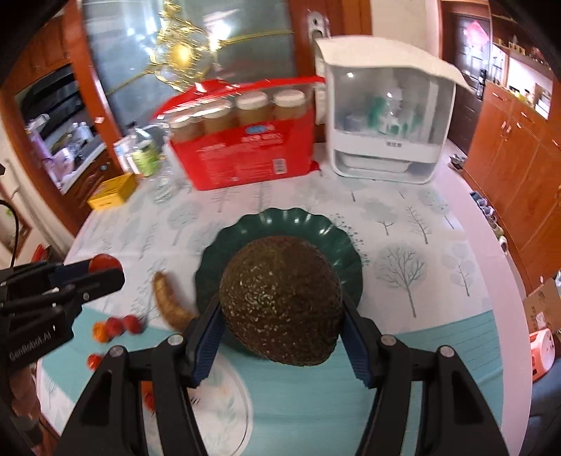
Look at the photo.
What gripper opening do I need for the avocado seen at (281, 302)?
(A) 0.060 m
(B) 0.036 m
A
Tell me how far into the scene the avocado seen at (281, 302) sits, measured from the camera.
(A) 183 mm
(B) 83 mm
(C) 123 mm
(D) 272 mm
B
